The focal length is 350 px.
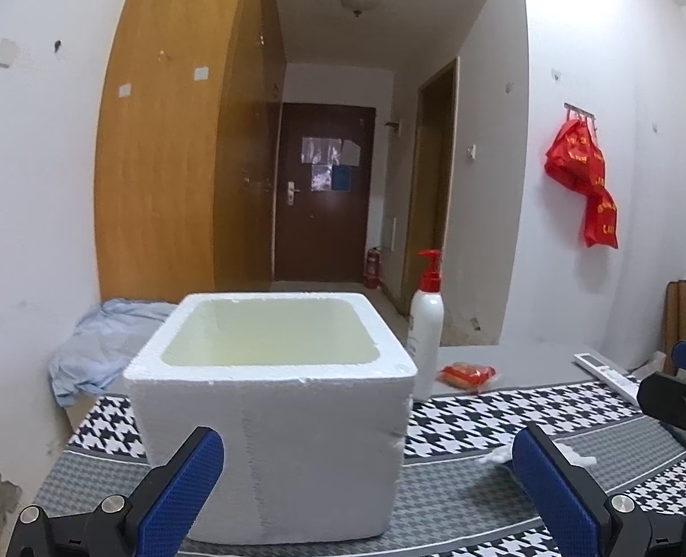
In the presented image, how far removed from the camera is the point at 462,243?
1.936 m

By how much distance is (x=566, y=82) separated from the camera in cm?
120.7

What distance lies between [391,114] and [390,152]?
462 mm

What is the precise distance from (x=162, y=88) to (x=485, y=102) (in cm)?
157.4

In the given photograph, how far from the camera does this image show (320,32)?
103.82 inches

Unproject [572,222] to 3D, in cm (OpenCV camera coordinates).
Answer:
(105.3, -29.6, 137.0)

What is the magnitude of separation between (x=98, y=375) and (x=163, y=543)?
117.1 cm

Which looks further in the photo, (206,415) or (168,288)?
(168,288)

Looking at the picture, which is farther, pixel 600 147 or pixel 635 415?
pixel 600 147

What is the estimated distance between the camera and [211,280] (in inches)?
55.19

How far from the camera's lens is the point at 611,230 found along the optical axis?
130.1cm

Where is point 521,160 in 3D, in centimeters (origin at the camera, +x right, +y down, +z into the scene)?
(75.8, -53.9, 133.1)

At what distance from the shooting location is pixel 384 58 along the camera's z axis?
3215 millimetres

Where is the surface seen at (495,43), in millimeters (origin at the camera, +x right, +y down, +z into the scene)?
(771, -1302, 1444)

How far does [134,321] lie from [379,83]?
3.590m

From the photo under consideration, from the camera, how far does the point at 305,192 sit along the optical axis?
12.487ft

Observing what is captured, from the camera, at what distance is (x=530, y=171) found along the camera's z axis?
1.304 metres

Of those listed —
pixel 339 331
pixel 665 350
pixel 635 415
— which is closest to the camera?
pixel 339 331

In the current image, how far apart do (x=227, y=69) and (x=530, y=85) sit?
1.280 m

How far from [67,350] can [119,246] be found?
1.709ft

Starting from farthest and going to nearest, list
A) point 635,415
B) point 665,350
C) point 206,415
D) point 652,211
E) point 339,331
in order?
point 665,350
point 652,211
point 635,415
point 339,331
point 206,415

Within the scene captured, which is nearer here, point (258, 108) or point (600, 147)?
point (600, 147)

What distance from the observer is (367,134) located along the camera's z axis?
12.191 ft
